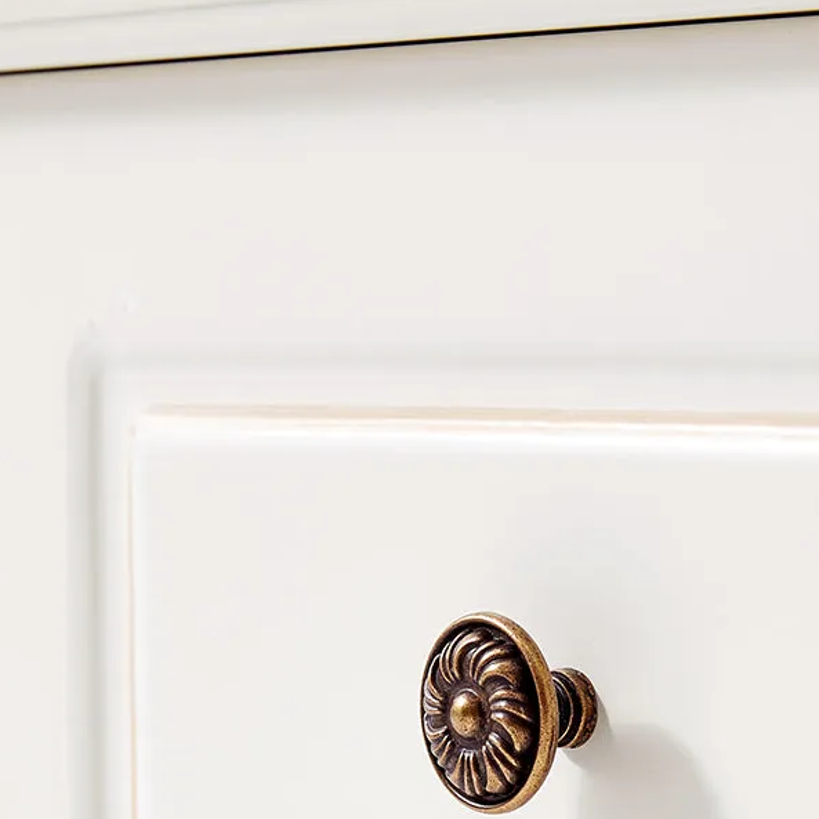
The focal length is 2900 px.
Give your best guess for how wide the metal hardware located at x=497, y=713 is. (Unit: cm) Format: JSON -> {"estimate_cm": 3.0}
